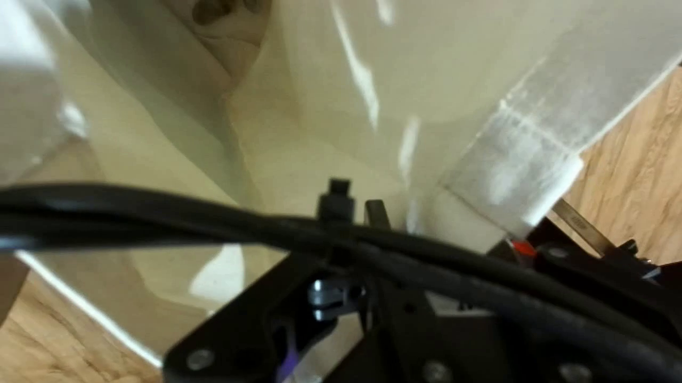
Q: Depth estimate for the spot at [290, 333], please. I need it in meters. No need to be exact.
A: 0.10 m
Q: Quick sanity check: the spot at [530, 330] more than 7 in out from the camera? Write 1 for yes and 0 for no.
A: 0
